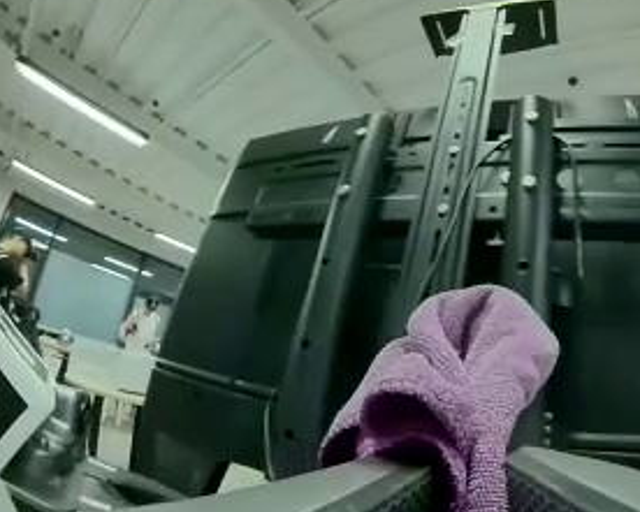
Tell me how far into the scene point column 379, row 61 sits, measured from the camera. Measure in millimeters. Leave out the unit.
1951
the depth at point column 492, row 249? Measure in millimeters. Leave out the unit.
340
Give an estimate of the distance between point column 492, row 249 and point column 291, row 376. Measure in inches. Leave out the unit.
9.8
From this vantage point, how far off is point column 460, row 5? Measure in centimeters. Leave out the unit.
143.4
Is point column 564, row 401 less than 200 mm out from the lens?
No.
